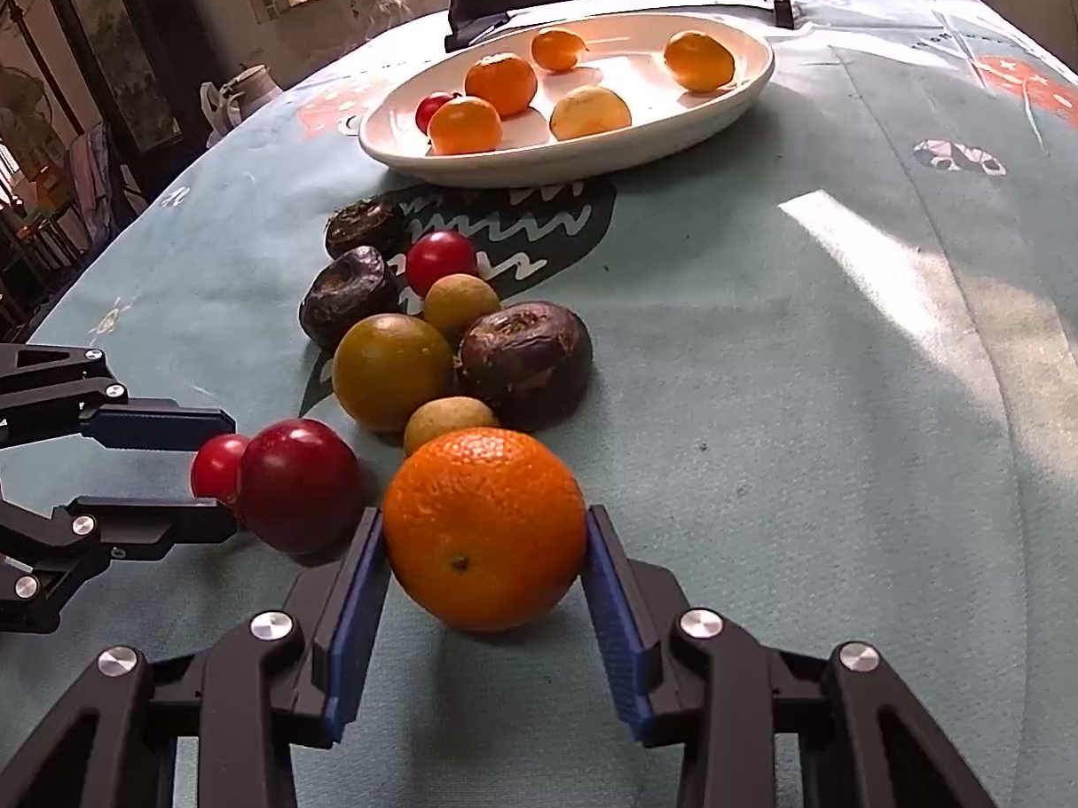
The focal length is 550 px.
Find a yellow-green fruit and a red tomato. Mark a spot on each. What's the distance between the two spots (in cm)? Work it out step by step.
Yellow-green fruit: pixel (389, 363), depth: about 15.9 cm
Red tomato: pixel (444, 251), depth: about 20.7 cm
Gap in the image plane: about 4.7 cm
Depth gap = 20.7 - 15.9 = 4.8 cm
Straight-line distance = sqrt(gap in the image plane^2 + depth gap^2) = sqrt(4.7^2 + 4.8^2) = 6.7 cm
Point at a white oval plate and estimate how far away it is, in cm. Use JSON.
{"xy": [626, 43], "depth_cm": 34.6}
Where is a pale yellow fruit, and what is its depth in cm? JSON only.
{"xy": [592, 111], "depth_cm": 22.2}
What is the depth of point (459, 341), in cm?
18.8
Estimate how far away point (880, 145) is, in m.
0.20
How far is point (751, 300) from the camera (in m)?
0.17
